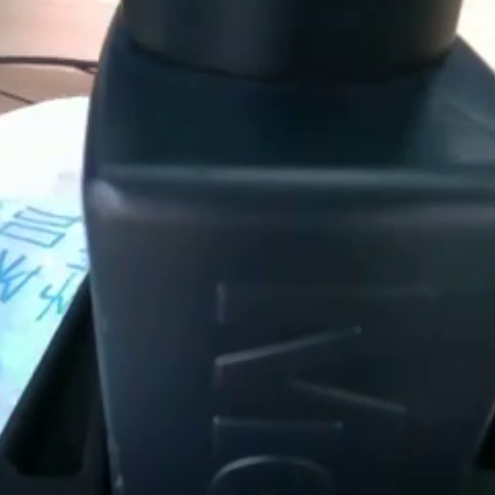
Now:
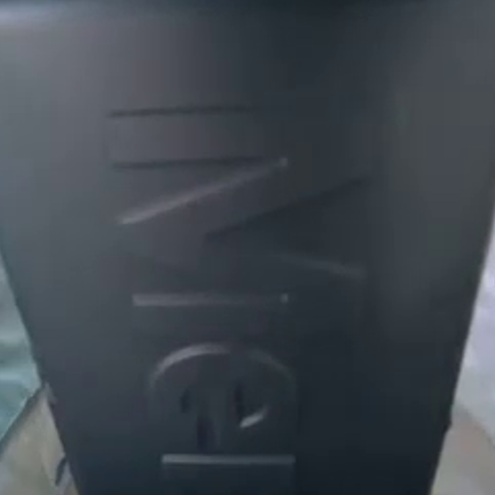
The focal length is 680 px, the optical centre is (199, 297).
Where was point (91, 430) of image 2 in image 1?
on the gripper
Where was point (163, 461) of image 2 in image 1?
on the gripper
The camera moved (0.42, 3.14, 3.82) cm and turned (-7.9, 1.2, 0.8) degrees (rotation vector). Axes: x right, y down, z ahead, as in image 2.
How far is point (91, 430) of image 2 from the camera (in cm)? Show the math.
Match in image 1: it moves with the camera, so can't triangulate
Estimated depth ≈ 6.6 cm
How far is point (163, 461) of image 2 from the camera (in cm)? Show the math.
Match in image 1: it moves with the camera, so can't triangulate
Estimated depth ≈ 6.7 cm
